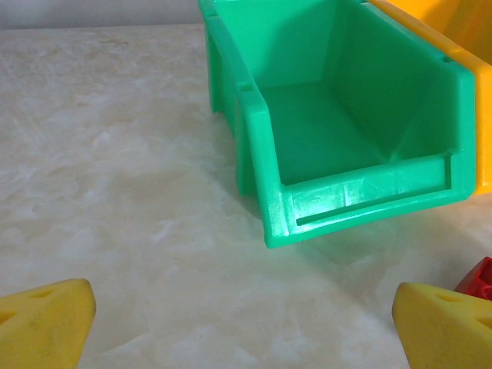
Counting only the direction the gripper points, the red brick at pixel (480, 278) is ahead of the jaw tips by 43 mm.
I need to move sideways to line up with the red brick at pixel (480, 278), and the move is 115 mm right.
